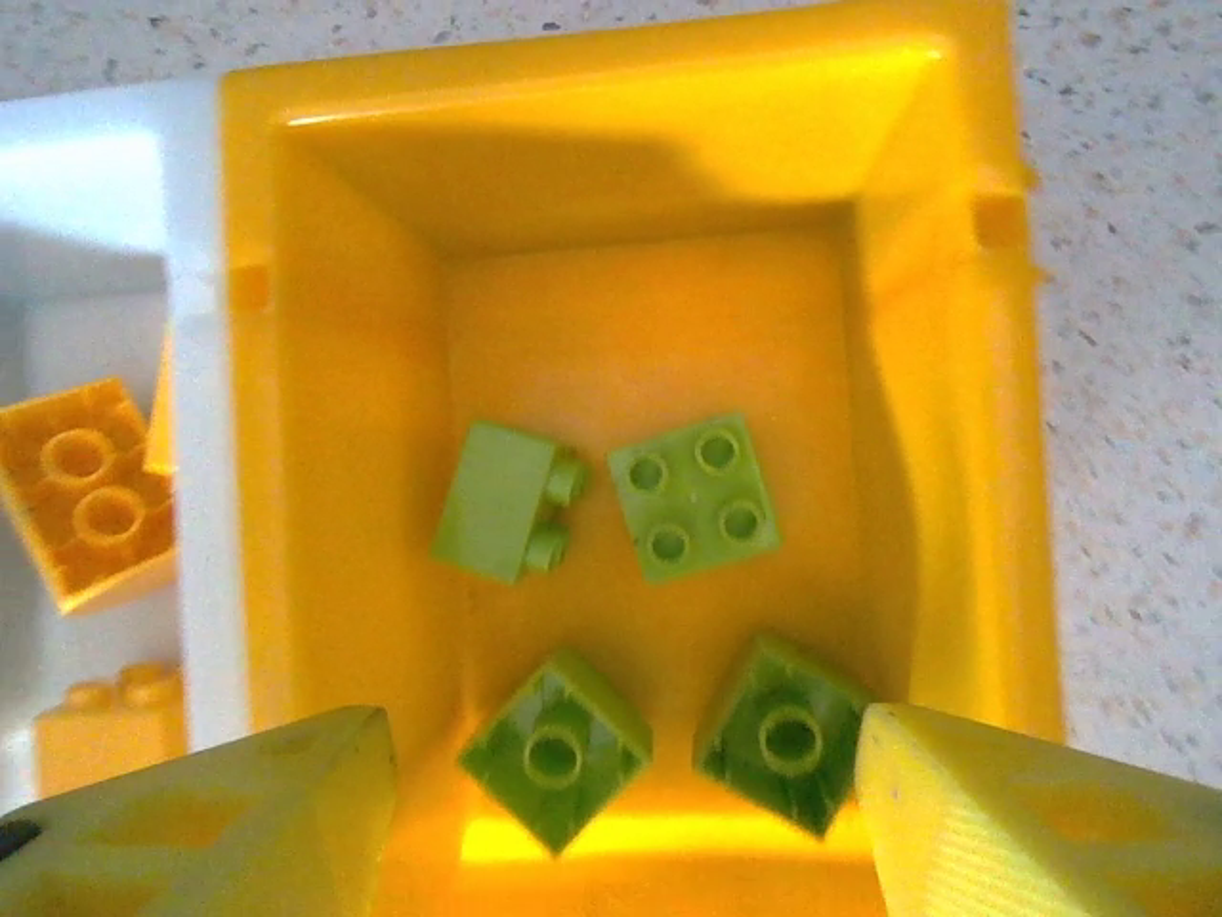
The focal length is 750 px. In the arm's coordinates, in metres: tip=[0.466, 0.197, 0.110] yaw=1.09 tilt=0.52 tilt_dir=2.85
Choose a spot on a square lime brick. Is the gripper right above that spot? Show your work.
Square lime brick: pixel (566, 744)
Where the gripper would land: (663, 625)
Offset right in the image ≈ -0.020 m
Offset up in the image ≈ -0.024 m
Image right, in the arm's axes = (cos(yaw), sin(yaw)) = (cos(1.09), sin(1.09)) = (0.462, 0.887)
Image up, in the arm's axes = (-sin(yaw), cos(yaw)) = (-0.887, 0.462)
Move = offset right · image right + offset up · image up = -0.020 · (0.462, 0.887) + (-0.024) · (-0.887, 0.462) = (0.012, -0.029) m
Target = tip + move = (0.466, 0.197) + (0.012, -0.029) = (0.478, 0.168) m
Distance to move = √(0.012² + (-0.029)²) = 0.031 m
Lined up (within 0.02 m)? 0.031 ≥ 0.02, so no
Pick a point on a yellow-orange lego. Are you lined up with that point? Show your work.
Yellow-orange lego: pixel (96, 516)
Where the gripper would land: (663, 625)
Offset right in the image ≈ -0.131 m
Offset up in the image ≈ 0.029 m
Image right, in the arm's axes = (cos(yaw), sin(yaw)) = (cos(1.09), sin(1.09)) = (0.462, 0.887)
Image up, in the arm's axes = (-sin(yaw), cos(yaw)) = (-0.887, 0.462)
Move = offset right · image right + offset up · image up = -0.131 · (0.462, 0.887) + 0.029 · (-0.887, 0.462) = (-0.086, -0.103) m
Target = tip + move = (0.466, 0.197) + (-0.086, -0.103) = (0.380, 0.094) m
Distance to move = √((-0.086)² + (-0.103)²) = 0.134 m
Lined up (within 0.02 m)? 0.134 ≥ 0.02, so no
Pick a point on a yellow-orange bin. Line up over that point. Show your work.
Yellow-orange bin: pixel (596, 243)
Where the gripper would land: (663, 625)
Offset right in the image ≈ -0.013 m
Offset up in the image ≈ 0.092 m
Image right, in the arm's axes = (cos(yaw), sin(yaw)) = (cos(1.09), sin(1.09)) = (0.462, 0.887)
Image up, in the arm's axes = (-sin(yaw), cos(yaw)) = (-0.887, 0.462)
Move = offset right · image right + offset up · image up = -0.013 · (0.462, 0.887) + 0.092 · (-0.887, 0.462) = (-0.088, 0.031) m
Target = tip + move = (0.466, 0.197) + (-0.088, 0.031) = (0.378, 0.228) m
Distance to move = √((-0.088)² + 0.031²) = 0.093 m
Already lined up (within 0.02 m)? 0.093 ≥ 0.02, so no
